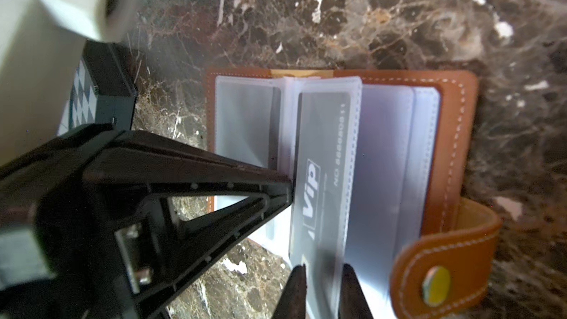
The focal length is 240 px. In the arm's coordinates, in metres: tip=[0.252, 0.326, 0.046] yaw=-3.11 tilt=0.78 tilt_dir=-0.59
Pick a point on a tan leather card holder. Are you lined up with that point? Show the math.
Tan leather card holder: pixel (458, 140)
Going straight down, the gripper lands at: (323, 273)
Gap right in the image: about 0.044 m
Gap up in the image: about 0.052 m
Image right, in the arm's axes = (cos(yaw), sin(yaw)) = (cos(-3.11), sin(-3.11)) = (-1.000, -0.032)
Image up, in the arm's axes = (-sin(yaw), cos(yaw)) = (0.032, -1.000)
Move = gap right * image right + gap up * image up = 0.044 * (-1.000, -0.032) + 0.052 * (0.032, -1.000) = (-0.042, -0.053) m
Goal = tip + move = (0.252, 0.326) + (-0.042, -0.053) = (0.210, 0.273) m
Distance to move = sqrt((-0.042)^2 + (-0.053)^2) = 0.068 m
Lined up (within 0.02 m)? 0.068 >= 0.02, so no
